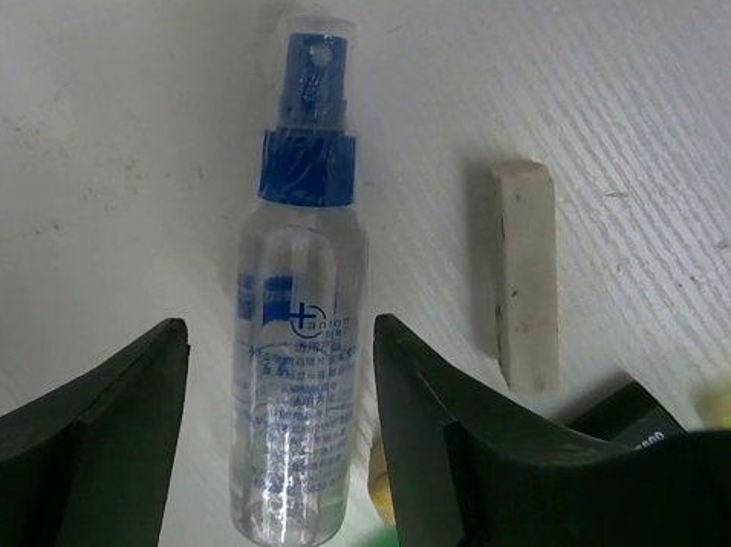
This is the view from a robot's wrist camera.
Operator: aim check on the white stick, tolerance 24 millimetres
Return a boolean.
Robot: false
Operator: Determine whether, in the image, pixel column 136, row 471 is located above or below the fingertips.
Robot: Pixel column 136, row 471 appears below the fingertips in the image.
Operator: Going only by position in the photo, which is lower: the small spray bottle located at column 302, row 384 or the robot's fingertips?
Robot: In the photo, the small spray bottle located at column 302, row 384 appears lower than the robot's fingertips.
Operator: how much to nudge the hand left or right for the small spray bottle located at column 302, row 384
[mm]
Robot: Lining my fingers up with the small spray bottle takes a sideways move of 5 millimetres to the right.
